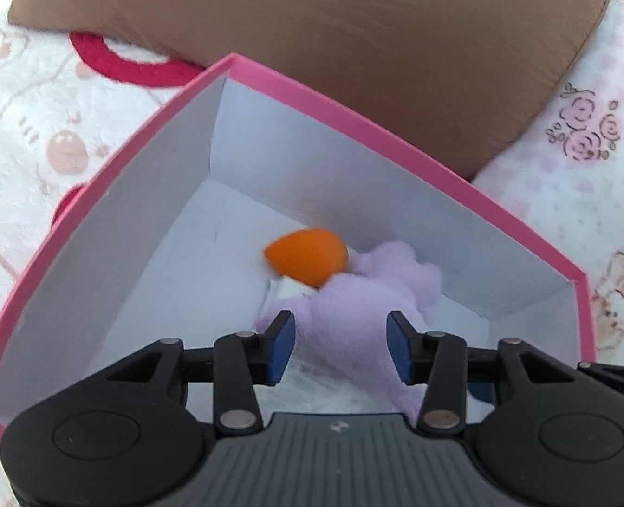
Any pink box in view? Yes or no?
Yes.
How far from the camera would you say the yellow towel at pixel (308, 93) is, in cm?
Not in frame.
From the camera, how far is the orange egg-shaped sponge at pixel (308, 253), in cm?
21.3 centimetres.
